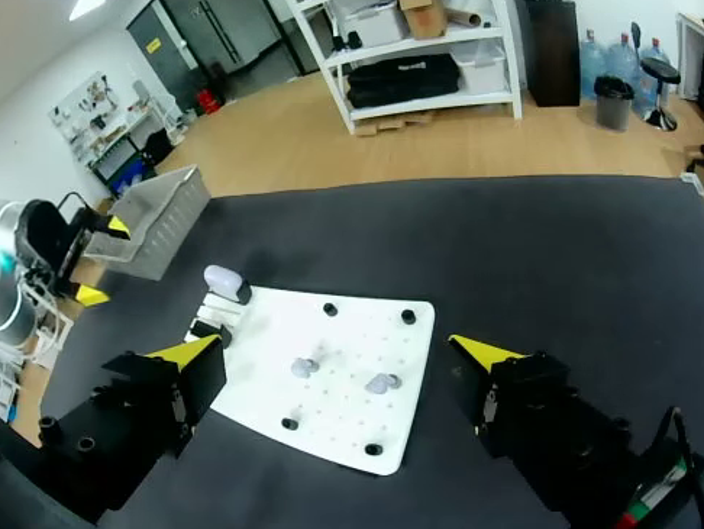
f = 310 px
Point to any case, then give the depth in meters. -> [228, 284], 0.3 metres
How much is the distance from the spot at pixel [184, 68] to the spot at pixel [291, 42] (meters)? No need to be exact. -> 1.7 metres
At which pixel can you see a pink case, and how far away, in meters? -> Not visible
